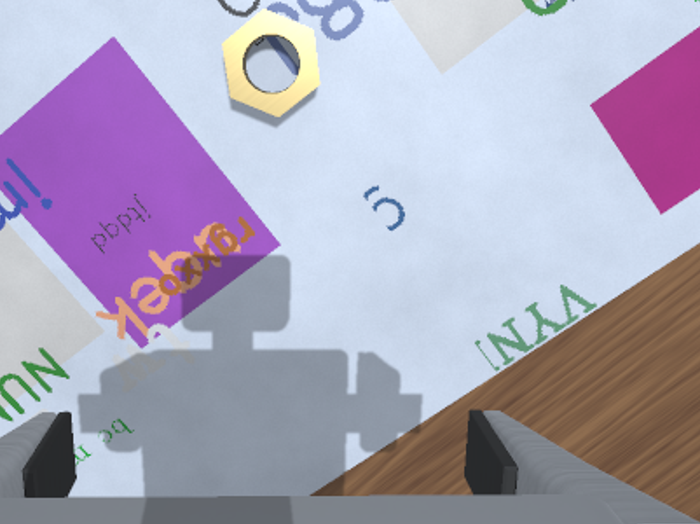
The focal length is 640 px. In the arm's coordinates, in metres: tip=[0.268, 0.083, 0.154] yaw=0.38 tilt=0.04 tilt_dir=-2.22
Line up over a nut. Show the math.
Nut: pixel (247, 39)
Where the gripper would land: (281, 254)
Offset right in the picture ≈ -0.013 m
Offset up in the picture ≈ 0.082 m
Picture right, in the arm's axes = (cos(yaw), sin(yaw)) = (cos(0.38), sin(0.38)) = (0.929, 0.371)
Picture up, in the arm's axes = (-sin(yaw), cos(yaw)) = (-0.371, 0.929)
Move = offset right × picture right + offset up × picture up = -0.013 × (0.929, 0.371) + 0.082 × (-0.371, 0.929) = (-0.042, 0.071) m
Goal = tip + move = (0.268, 0.083) + (-0.042, 0.071) = (0.226, 0.154) m
Distance to move = √((-0.042)² + 0.071²) = 0.082 m
Lined up before the move (within 0.02 m)? 0.082 ≥ 0.02, so no
